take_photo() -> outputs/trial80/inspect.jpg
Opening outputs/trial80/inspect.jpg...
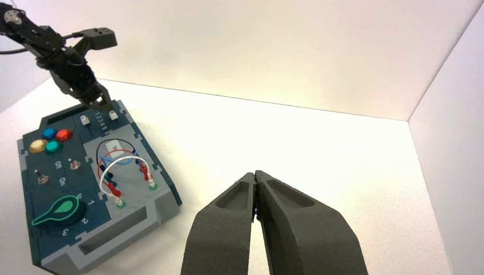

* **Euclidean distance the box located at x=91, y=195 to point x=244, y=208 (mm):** 412
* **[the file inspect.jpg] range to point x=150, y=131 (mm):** 630
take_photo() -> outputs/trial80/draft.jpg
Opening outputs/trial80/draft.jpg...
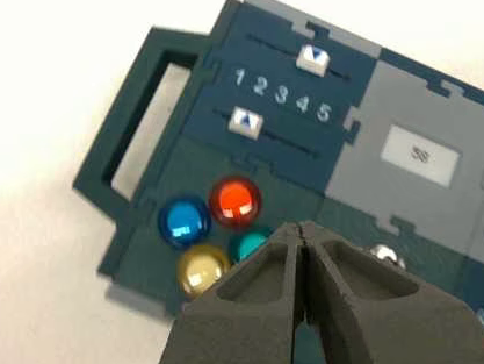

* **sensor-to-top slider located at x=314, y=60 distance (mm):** 323
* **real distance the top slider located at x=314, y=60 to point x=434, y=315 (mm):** 263
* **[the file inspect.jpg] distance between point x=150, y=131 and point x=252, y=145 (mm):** 268
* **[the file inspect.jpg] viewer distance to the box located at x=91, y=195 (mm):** 409
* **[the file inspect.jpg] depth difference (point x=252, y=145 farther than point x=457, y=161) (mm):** 176
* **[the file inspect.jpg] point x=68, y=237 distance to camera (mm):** 360
